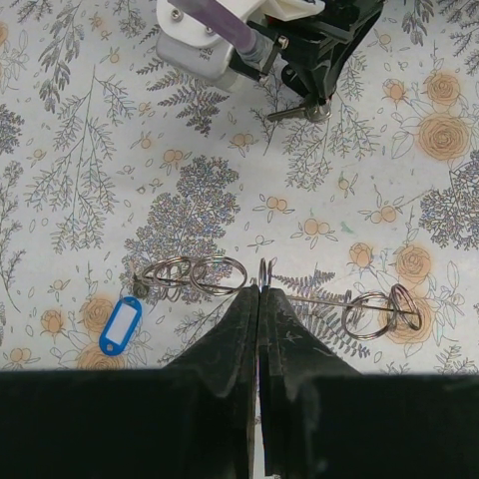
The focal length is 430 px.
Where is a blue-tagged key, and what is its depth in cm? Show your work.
Location: (124, 319)
Endpoints: (106, 355), (134, 298)
Apparent size = sqrt((134 - 106)^2 + (355 - 298)^2) = 64 px
True size ≈ 4.8 cm
Distance from the camera = focal length * true size / apparent size = 430 * 4.8 / 64 = 32.2 cm
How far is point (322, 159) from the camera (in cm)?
34.7
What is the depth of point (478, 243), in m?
0.33
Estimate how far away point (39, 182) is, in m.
0.36
